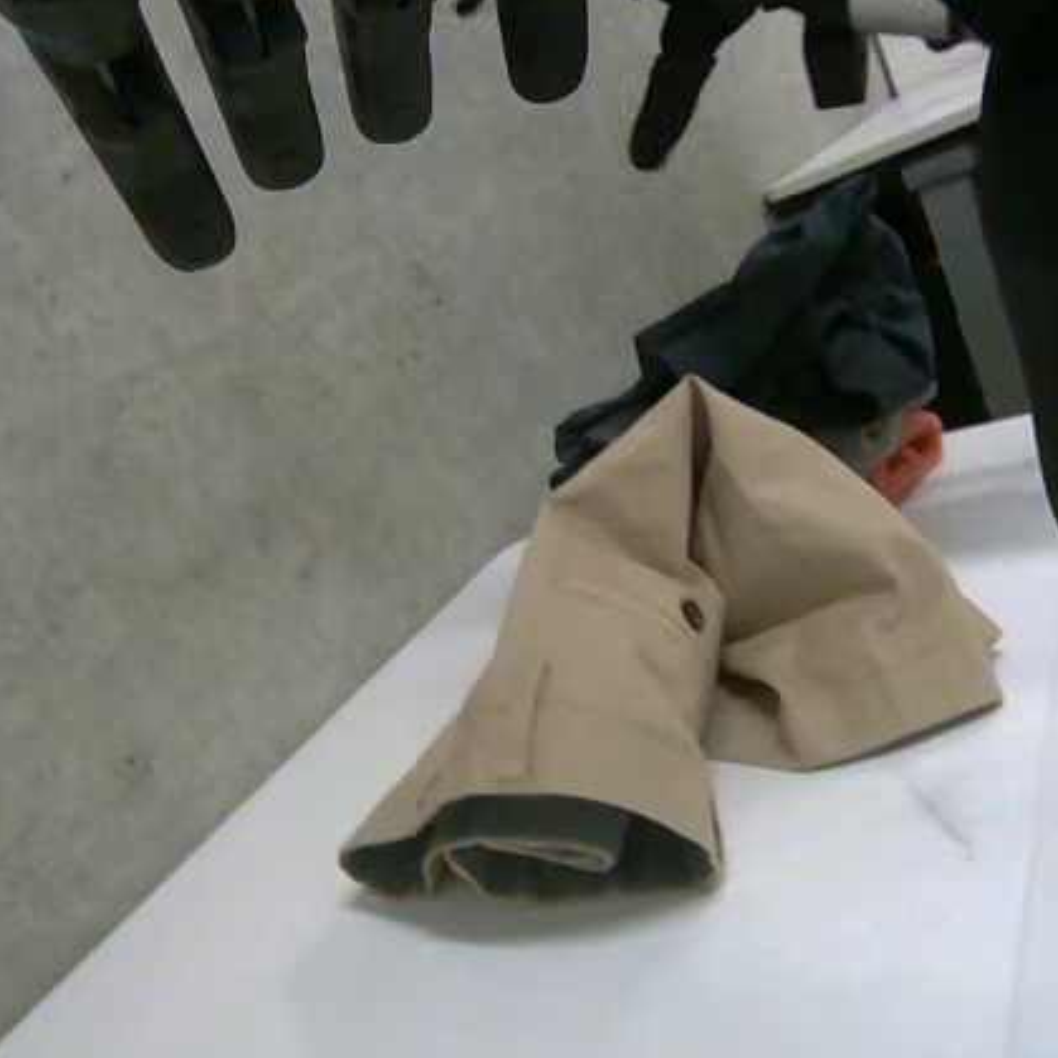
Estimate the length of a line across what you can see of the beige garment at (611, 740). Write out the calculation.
True span ≈ 27.6 cm
Endpoints: (455, 875), (887, 503)
Span in pixels = √((887 - 455)² + (875 - 503)²) = 570 px
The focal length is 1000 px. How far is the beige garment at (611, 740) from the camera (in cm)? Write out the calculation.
Depth = focal length · true span / span in pixels = 1000 · 27.6 / 570 = 48.4 cm
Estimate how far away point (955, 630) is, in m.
0.46
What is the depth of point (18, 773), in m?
0.60
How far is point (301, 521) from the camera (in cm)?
80.6
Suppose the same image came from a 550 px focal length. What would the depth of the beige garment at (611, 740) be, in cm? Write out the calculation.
Depth = focal length · true span / span in pixels = 550 · 27.6 / 570 = 26.6 cm
